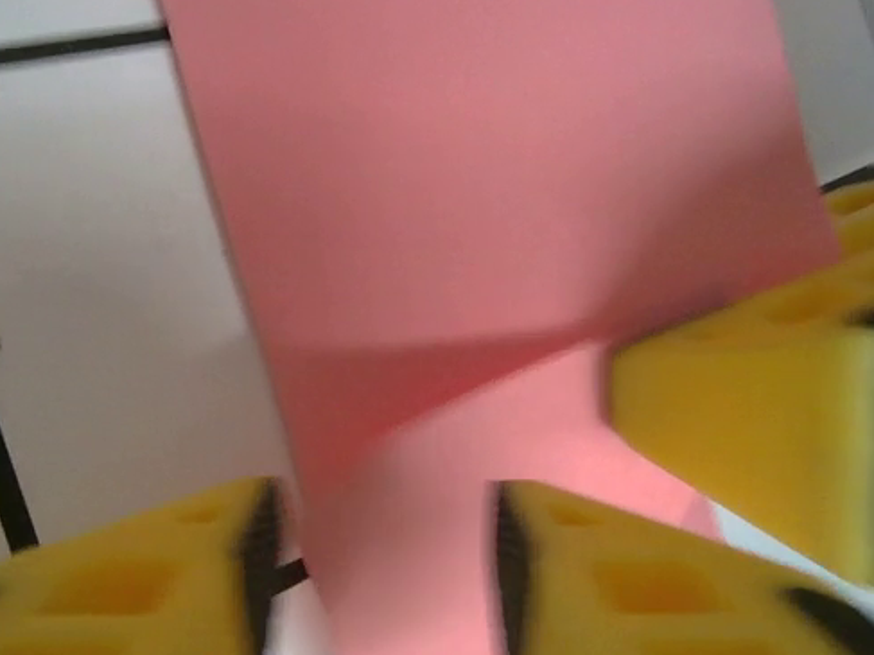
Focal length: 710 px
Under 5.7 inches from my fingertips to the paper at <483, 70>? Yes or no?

Yes

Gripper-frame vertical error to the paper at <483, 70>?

1.8 inches up

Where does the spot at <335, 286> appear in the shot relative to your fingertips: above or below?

Above

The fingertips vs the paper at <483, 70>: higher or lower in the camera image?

Lower

